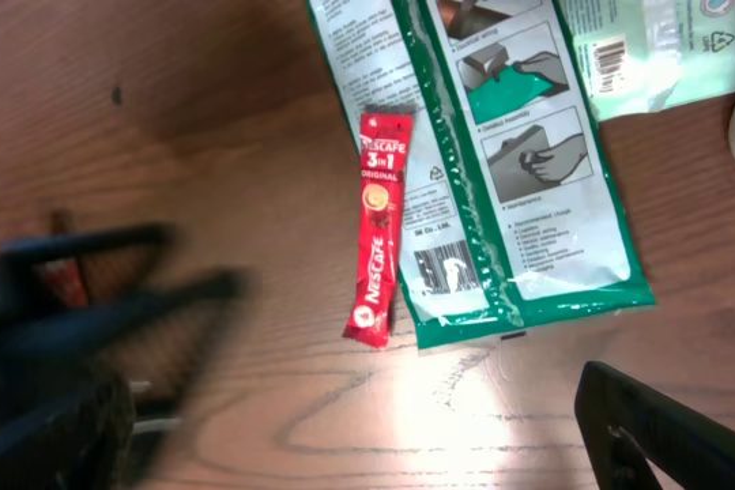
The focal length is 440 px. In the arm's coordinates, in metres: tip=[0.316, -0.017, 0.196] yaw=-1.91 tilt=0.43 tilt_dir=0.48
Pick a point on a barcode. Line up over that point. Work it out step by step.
Barcode: at (448, 271)
Going straight down, the gripper lands at: (446, 259)
Offset right in the picture ~ 0.002 m
Offset up in the picture ~ -0.008 m
Picture right, in the arm's axes = (cos(yaw), sin(yaw)) = (cos(-1.91), sin(-1.91)) = (-0.333, -0.943)
Picture up, in the arm's axes = (-sin(yaw), cos(yaw)) = (0.943, -0.333)
Move = offset right * picture right + offset up * picture up = 0.002 * (-0.333, -0.943) + (-0.008) * (0.943, -0.333) = (-0.008, 0.001) m
Target = tip + move = (0.316, -0.017) + (-0.008, 0.001) = (0.308, -0.016) m
Length of the move = sqrt((-0.008)**2 + 0.001**2) = 0.008 m
Lined up before the move (within 0.02 m)? 0.008 < 0.02, so yes
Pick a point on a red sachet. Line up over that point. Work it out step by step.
Red sachet: at (387, 128)
Going straight down, the gripper lands at: (446, 259)
Offset right in the picture ~ -0.037 m
Offset up in the picture ~ 0.080 m
Picture right, in the arm's axes = (cos(yaw), sin(yaw)) = (cos(-1.91), sin(-1.91)) = (-0.333, -0.943)
Picture up, in the arm's axes = (-sin(yaw), cos(yaw)) = (0.943, -0.333)
Move = offset right * picture right + offset up * picture up = -0.037 * (-0.333, -0.943) + 0.080 * (0.943, -0.333) = (0.088, 0.008) m
Target = tip + move = (0.316, -0.017) + (0.088, 0.008) = (0.404, -0.009) m
Length of the move = sqrt(0.088**2 + 0.008**2) = 0.088 m
Lined up before the move (within 0.02 m)? 0.088 >= 0.02, so no
